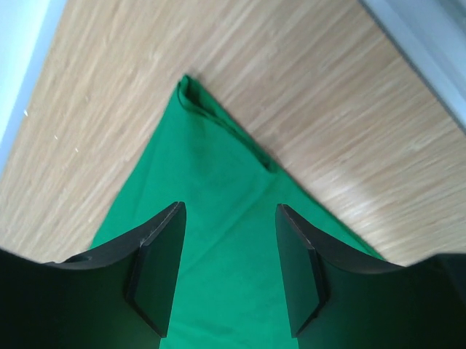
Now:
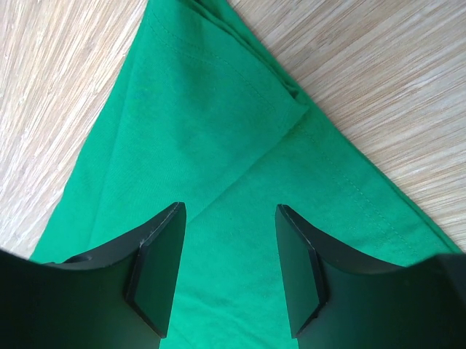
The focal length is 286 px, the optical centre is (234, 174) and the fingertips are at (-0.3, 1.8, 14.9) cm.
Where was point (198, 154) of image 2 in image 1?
[203, 207]
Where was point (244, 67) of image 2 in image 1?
[232, 147]
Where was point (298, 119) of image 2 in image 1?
[272, 181]
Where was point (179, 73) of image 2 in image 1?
[188, 151]
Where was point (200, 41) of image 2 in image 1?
[202, 131]
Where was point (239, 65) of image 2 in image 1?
[229, 145]
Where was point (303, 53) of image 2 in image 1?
[272, 137]
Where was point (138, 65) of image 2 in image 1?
[160, 145]
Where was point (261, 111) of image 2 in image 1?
[246, 176]
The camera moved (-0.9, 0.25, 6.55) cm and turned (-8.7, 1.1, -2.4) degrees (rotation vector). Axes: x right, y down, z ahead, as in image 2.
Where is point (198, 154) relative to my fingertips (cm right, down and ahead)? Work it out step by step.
In image 1: (203, 207)
Lens distortion: small
With the camera's turn undone = (203, 207) rotated by (8.7, -1.1, 2.4) degrees = (197, 162)
Disparity in y = 162 - 154 = 8 px, too small to triangulate
Depth ≈ 19.8 cm
Right of the camera = (x - centre x) · depth / focal length = (198 - 234) · 19.8 / 286 = -2.5 cm
Down from the camera = (y - centre y) · depth / focal length = (154 - 174) · 19.8 / 286 = -1.4 cm
Offset = (right, down, depth) - fingertips = (-2.5, -1.4, 19.8) - (-0.3, 1.8, 14.9) = (-2.2, -3.2, 4.9) cm
Would closing now pinch that exact spot? no
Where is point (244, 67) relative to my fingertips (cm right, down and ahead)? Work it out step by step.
In image 1: (232, 147)
Lens distortion: small
With the camera's turn undone = (232, 147) rotated by (8.7, -1.1, 2.4) degrees = (228, 102)
Disparity in y = 102 - 67 = 35 px
Pixels from centre = 102 - 174 = -72 px
Depth = (focal length · move down - pixels from centre · move ahead) / disparity = (286 · 0.25 - (-72) · 6.55) / 35 = (71.5 - (-471.6)) / 35 = 543.1 / 35 = 15.5 cm
Right of the camera = (x - centre x) · depth / focal length = (244 - 234) · 15.5 / 286 = 0.5 cm
Down from the camera = (y - centre y) · depth / focal length = (67 - 174) · 15.5 / 286 = -5.8 cm
Offset = (right, down, depth) - fingertips = (0.5, -5.8, 15.5) - (-0.3, 1.8, 14.9) = (0.8, -7.6, 0.6) cm
Would closing now pinch that exact spot? no
